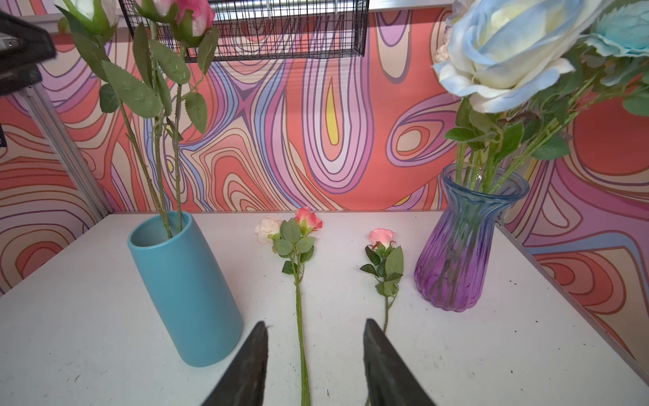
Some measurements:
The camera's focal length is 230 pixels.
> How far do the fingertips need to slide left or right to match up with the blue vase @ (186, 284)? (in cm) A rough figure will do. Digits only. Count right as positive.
-15
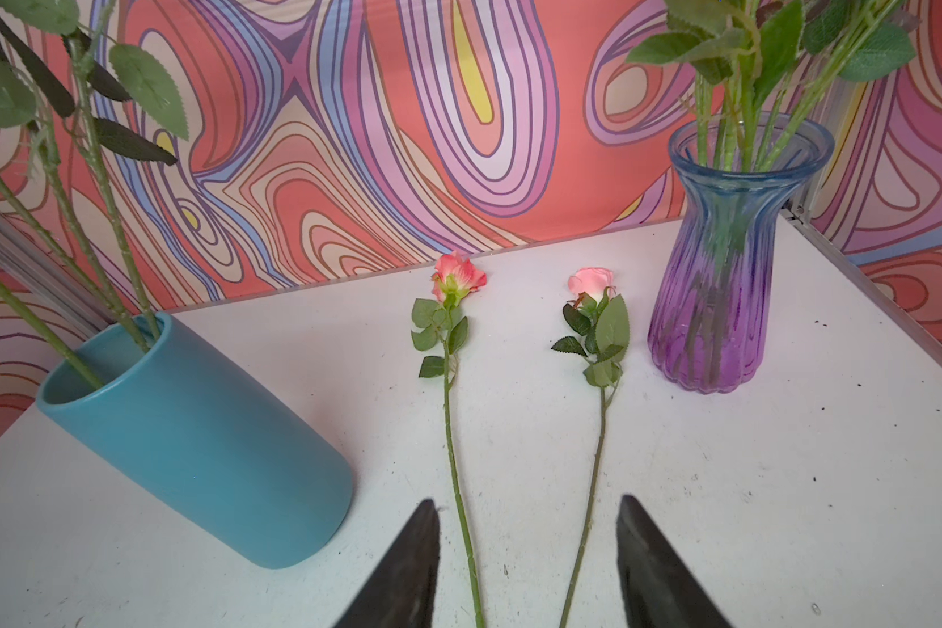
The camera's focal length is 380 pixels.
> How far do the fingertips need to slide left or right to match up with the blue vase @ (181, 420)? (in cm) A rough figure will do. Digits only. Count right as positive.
-20
